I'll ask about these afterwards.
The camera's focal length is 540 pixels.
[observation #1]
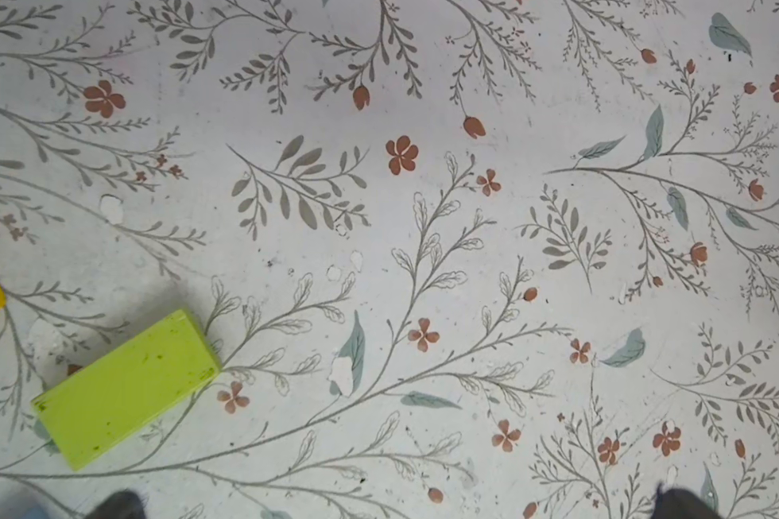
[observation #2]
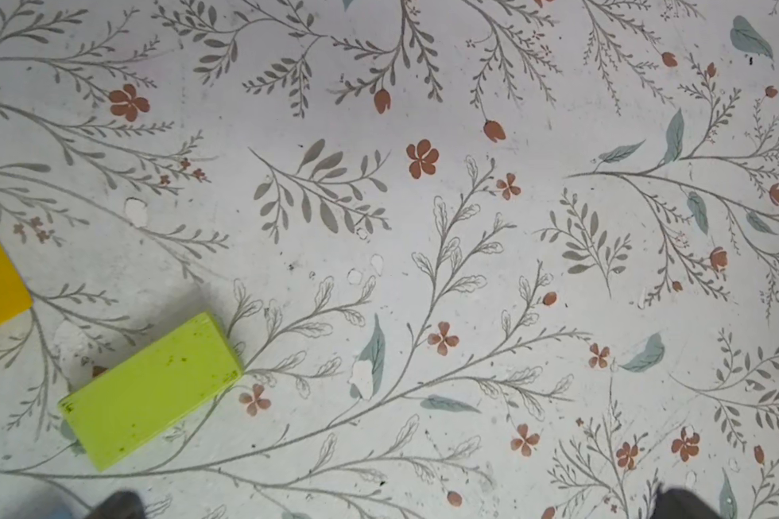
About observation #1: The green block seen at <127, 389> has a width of 30 millimetres.
